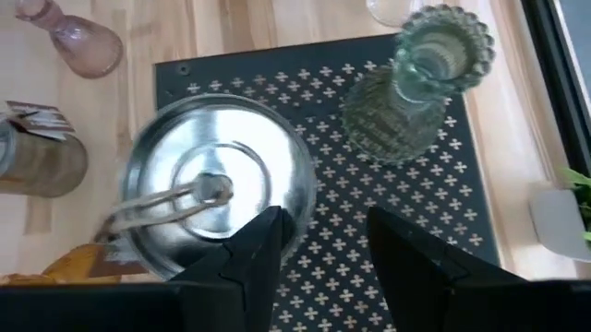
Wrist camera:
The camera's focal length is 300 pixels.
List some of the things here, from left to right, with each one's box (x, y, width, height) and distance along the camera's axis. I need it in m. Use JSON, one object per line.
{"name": "glass jar", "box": [0, 121, 88, 76], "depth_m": 0.283}
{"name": "pink glass vase", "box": [16, 0, 107, 78], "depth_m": 0.347}
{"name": "black patterned mat", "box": [156, 36, 342, 296], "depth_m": 0.193}
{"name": "green glass vase", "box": [343, 5, 152, 159], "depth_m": 0.166}
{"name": "white plant pot", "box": [530, 189, 61, 73], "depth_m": 0.285}

